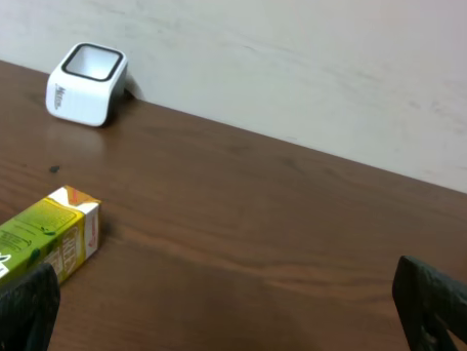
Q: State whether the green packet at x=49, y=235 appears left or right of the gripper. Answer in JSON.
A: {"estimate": "left"}
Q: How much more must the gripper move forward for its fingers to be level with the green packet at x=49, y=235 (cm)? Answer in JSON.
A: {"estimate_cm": 11.8}
